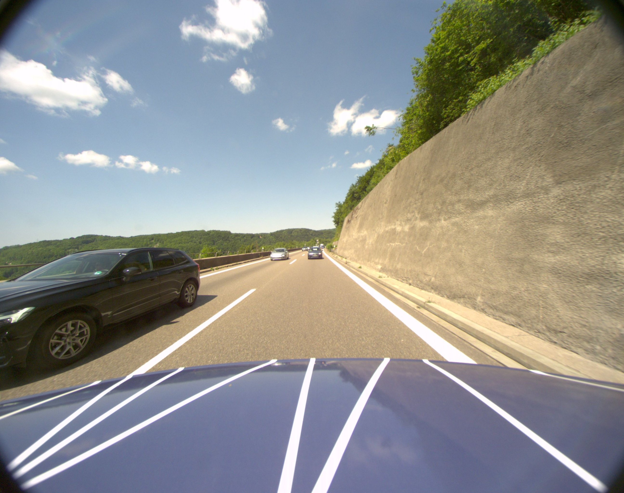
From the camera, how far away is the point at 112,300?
3.76m

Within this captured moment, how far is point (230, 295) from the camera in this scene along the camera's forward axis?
7791 mm

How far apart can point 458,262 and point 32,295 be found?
25.7 feet

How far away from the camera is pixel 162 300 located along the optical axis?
484 centimetres

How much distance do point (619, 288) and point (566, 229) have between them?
3.30ft

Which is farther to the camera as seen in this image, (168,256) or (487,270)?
(168,256)

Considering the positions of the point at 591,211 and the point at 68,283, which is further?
the point at 68,283

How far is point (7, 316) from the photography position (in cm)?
268

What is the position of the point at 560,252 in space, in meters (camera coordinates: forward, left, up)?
(3.05, -3.44, -0.05)

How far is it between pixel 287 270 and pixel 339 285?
6.58 m

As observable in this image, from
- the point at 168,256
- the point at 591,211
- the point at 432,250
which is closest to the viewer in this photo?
the point at 591,211

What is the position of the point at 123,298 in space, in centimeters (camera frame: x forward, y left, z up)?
(395, 341, -89)

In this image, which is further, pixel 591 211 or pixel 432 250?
pixel 432 250

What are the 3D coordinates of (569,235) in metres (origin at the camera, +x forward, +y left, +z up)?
(3.00, -3.51, 0.18)

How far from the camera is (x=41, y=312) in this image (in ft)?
9.20

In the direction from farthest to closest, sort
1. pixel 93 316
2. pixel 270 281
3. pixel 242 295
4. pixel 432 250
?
pixel 270 281 → pixel 242 295 → pixel 432 250 → pixel 93 316

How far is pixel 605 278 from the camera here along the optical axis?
8.24 feet

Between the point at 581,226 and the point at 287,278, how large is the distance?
9.97 meters

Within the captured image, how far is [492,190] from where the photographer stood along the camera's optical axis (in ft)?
14.9

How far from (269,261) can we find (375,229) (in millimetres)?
14165

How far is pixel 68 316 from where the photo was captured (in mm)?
2990

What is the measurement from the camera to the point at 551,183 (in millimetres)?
3389

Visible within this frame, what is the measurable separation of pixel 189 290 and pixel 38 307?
3.11m
